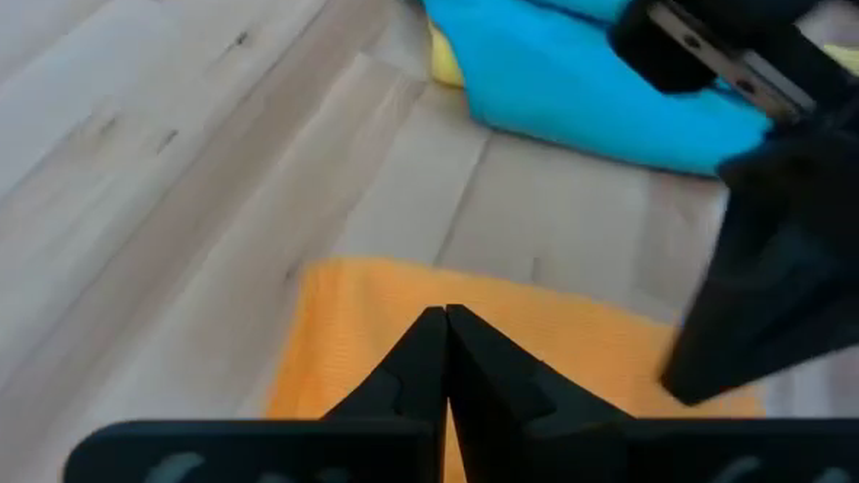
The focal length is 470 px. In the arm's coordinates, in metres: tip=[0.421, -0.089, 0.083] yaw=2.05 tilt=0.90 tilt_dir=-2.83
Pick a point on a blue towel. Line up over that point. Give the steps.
Blue towel: at (554, 89)
Going straight down, the gripper lands at: (378, 405)
Gap right in the image ≈ 0.087 m
Gap up in the image ≈ 0.163 m
Image right, in the arm's axes = (cos(yaw), sin(yaw)) = (cos(2.05), sin(2.05)) = (-0.461, 0.887)
Image up, in the arm's axes = (-sin(yaw), cos(yaw)) = (-0.887, -0.461)
Move = gap right * image right + gap up * image up = 0.087 * (-0.461, 0.887) + 0.163 * (-0.887, -0.461) = (-0.185, 0.002) m
New position = tip + move = (0.421, -0.089) + (-0.185, 0.002) = (0.236, -0.087) m
Length of the move = sqrt((-0.185)^2 + 0.002^2) = 0.185 m
Already lined up (within 0.02 m)? 0.185 >= 0.02, so no
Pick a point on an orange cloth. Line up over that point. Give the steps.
Orange cloth: at (576, 329)
Going straight down, the gripper lands at: (378, 405)
Gap right in the image ≈ 0.068 m
Gap up in the image ≈ 0.023 m
Image right, in the arm's axes = (cos(yaw), sin(yaw)) = (cos(2.05), sin(2.05)) = (-0.461, 0.887)
Image up, in the arm's axes = (-sin(yaw), cos(yaw)) = (-0.887, -0.461)
Move = gap right * image right + gap up * image up = 0.068 * (-0.461, 0.887) + 0.023 * (-0.887, -0.461) = (-0.052, 0.050) m
New position = tip + move = (0.421, -0.089) + (-0.052, 0.050) = (0.369, -0.039) m
Length of the move = sqrt((-0.052)^2 + 0.050^2) = 0.072 m
Already lined up (within 0.02 m)? 0.072 >= 0.02, so no
